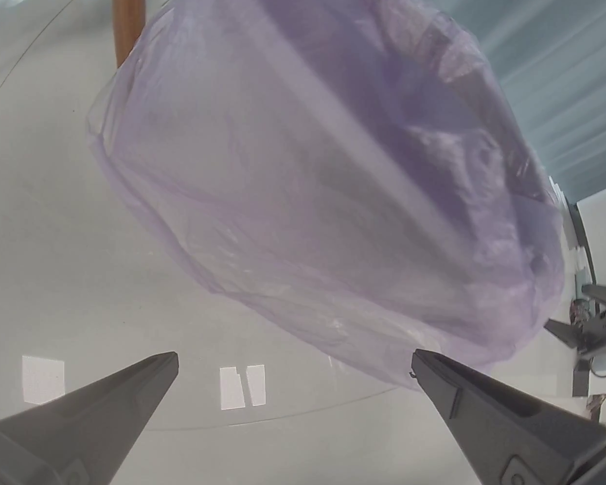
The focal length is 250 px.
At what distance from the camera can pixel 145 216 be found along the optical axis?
24.3 cm

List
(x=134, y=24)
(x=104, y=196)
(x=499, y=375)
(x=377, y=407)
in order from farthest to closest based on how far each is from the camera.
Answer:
1. (x=499, y=375)
2. (x=377, y=407)
3. (x=104, y=196)
4. (x=134, y=24)

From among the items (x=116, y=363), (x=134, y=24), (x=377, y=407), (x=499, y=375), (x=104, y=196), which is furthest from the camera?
(x=499, y=375)

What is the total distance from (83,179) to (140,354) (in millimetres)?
201

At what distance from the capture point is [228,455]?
0.212 m

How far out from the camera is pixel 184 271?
0.249 m

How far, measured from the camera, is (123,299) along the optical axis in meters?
0.213

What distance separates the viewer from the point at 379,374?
0.319 meters

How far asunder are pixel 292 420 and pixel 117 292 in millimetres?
234

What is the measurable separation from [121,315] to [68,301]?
5.9 cm

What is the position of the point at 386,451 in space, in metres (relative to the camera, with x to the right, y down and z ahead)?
(0.122, 0.297, 0.290)

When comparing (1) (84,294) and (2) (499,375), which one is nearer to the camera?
(1) (84,294)

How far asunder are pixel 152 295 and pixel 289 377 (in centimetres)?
17.4

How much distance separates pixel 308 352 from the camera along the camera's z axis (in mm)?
285

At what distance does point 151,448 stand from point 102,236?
223 millimetres

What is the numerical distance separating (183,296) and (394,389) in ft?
1.012

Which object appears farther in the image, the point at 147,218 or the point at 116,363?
the point at 147,218

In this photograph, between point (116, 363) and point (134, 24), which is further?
point (116, 363)

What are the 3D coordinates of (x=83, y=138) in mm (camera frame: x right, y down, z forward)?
(-263, -123, 225)

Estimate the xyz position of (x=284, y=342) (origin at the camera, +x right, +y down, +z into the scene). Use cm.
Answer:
(-2.1, 11.4, 27.6)

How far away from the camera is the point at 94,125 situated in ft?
0.764

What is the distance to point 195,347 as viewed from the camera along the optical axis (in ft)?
0.765

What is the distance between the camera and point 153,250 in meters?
0.239
